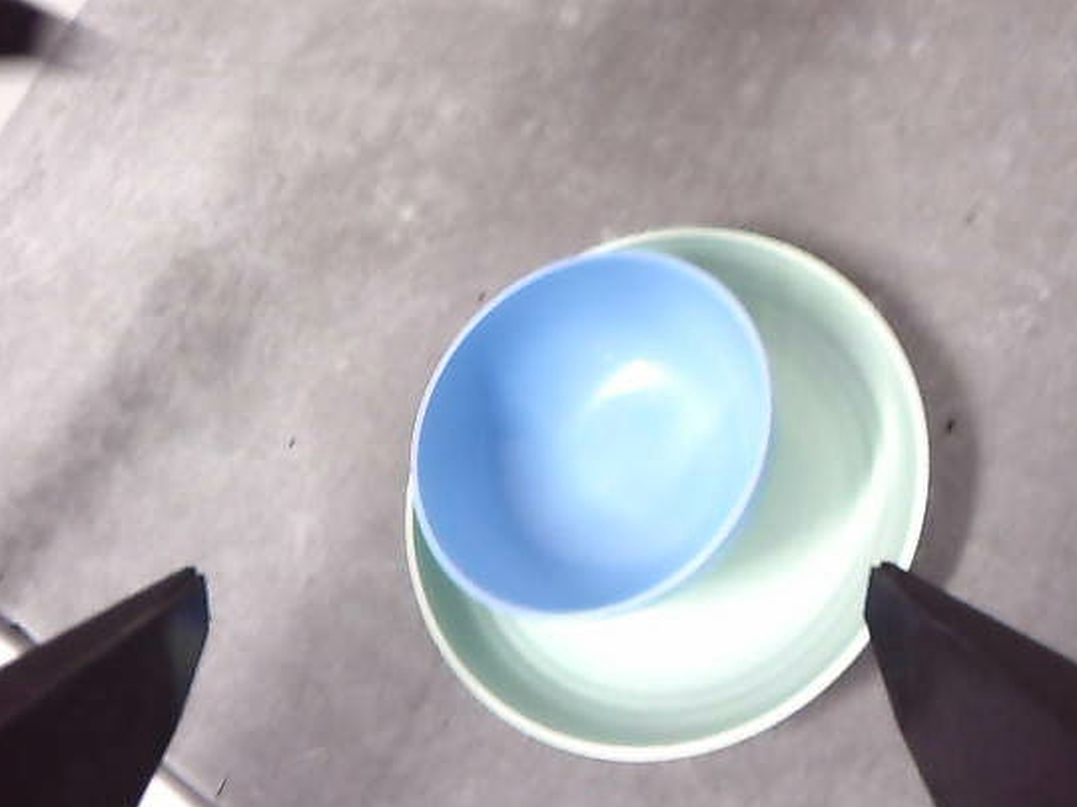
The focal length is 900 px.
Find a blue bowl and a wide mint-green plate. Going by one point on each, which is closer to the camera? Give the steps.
Blue bowl: at (597, 409), depth ≈ 37.2 cm
Wide mint-green plate: at (677, 678), depth ≈ 31.9 cm
Comparison: 31.9 < 37.2
Closer to the camera: wide mint-green plate
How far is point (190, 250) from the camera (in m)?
0.559
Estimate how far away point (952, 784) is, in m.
0.102
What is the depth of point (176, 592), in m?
0.114
